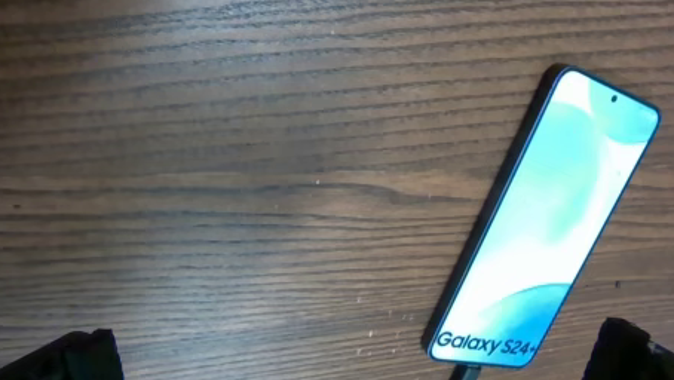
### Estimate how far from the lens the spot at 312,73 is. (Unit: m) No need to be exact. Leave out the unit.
0.18

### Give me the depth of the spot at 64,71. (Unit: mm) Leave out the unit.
153

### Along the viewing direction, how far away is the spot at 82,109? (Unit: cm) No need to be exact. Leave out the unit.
16

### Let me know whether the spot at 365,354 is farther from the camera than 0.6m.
no

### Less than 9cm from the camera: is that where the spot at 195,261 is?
no

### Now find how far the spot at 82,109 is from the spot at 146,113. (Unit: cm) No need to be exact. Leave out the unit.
2

